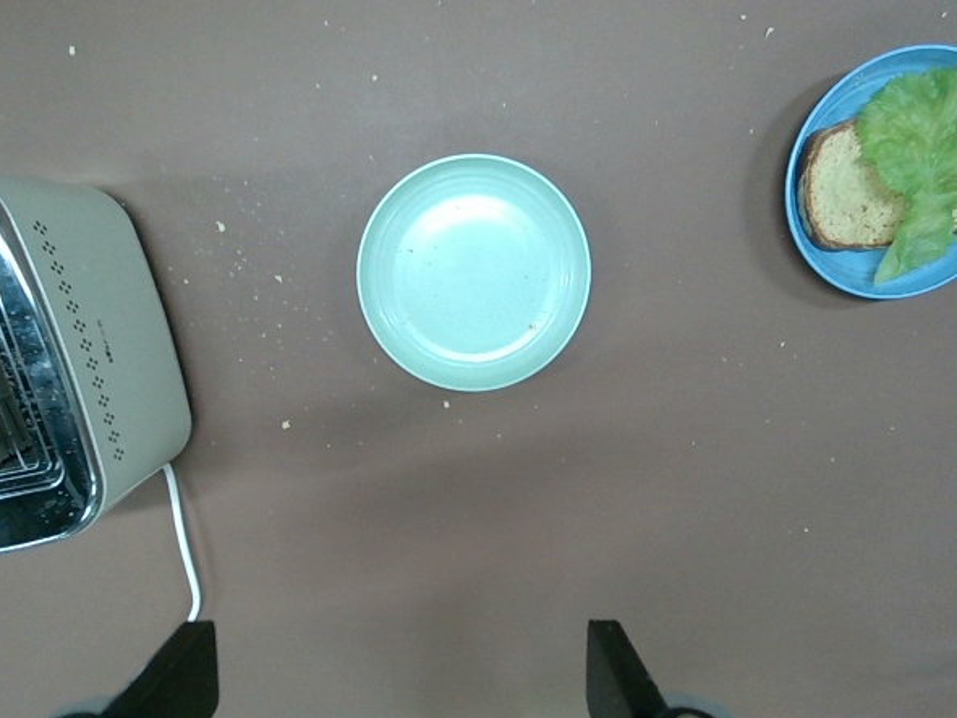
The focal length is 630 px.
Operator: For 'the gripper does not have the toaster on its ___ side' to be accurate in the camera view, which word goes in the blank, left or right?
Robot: Right
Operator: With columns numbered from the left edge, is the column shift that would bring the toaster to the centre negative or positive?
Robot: Positive
